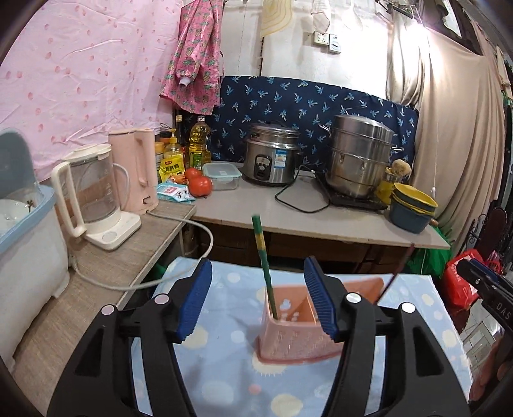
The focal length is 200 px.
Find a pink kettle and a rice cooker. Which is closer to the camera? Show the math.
Pink kettle: at (135, 170), depth ≈ 44.5 cm
Rice cooker: at (273, 154), depth ≈ 78.4 cm
Compare the depths: 44.5 < 78.4
Closer: pink kettle
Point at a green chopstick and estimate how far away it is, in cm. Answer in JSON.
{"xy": [264, 266], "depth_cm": 21.6}
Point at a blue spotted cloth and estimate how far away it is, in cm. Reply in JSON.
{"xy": [224, 362], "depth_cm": 24.5}
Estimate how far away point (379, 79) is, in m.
0.87
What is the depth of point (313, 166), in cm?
112.2
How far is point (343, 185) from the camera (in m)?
0.74
